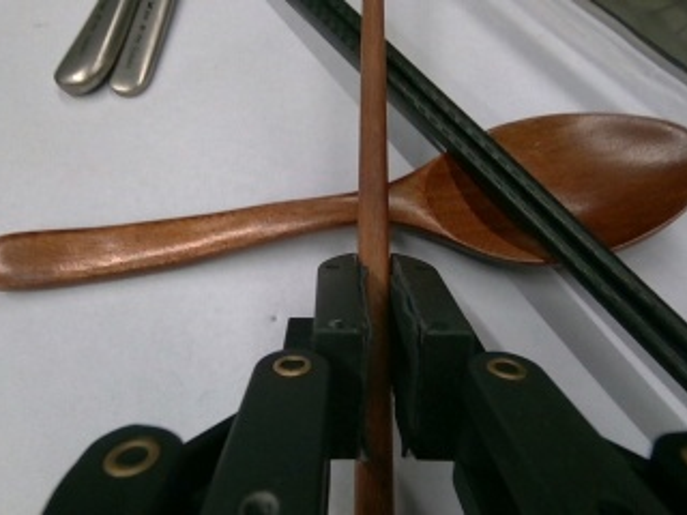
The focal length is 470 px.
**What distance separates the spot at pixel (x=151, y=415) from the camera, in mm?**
106 mm

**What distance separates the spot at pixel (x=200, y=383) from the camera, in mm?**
108 mm

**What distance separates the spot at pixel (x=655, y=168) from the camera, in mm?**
114 mm

